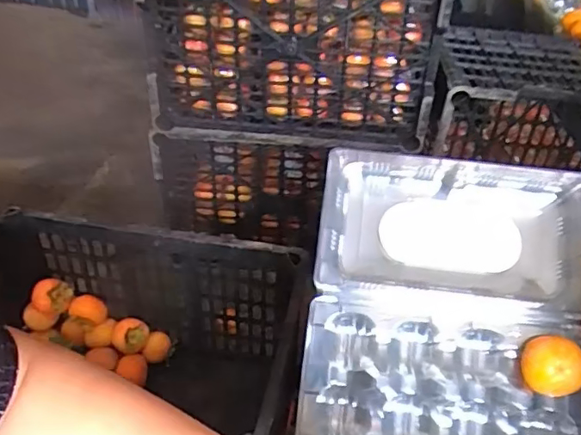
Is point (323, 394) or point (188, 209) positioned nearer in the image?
point (323, 394)

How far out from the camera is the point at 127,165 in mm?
1637

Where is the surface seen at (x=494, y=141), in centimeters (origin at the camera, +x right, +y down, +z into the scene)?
(37.9, -14.2, 98.4)

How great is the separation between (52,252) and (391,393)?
27.23 inches

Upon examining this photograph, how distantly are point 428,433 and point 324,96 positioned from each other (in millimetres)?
657

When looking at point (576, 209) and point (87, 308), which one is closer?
point (576, 209)

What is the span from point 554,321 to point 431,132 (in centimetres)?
53.3

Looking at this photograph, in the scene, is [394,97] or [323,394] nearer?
[323,394]

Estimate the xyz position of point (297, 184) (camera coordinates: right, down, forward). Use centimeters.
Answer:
(1.6, -7.1, 115.7)

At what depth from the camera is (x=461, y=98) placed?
2.947 feet

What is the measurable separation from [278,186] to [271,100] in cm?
22.3

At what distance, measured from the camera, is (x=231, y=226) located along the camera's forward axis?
123.3 cm

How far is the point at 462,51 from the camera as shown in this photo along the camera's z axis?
103.2 cm

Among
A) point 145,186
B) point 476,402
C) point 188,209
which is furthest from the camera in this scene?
point 145,186

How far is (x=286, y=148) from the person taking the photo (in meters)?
1.061

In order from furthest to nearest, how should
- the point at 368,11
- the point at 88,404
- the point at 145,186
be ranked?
the point at 145,186 → the point at 368,11 → the point at 88,404

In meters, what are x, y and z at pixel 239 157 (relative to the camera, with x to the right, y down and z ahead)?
(-0.102, -0.122, 1.110)

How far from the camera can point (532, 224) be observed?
54.2 cm

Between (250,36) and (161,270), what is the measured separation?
429 mm

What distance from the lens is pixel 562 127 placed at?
951mm

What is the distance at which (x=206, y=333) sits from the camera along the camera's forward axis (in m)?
1.029

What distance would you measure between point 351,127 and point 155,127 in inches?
14.73

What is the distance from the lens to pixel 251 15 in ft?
2.963
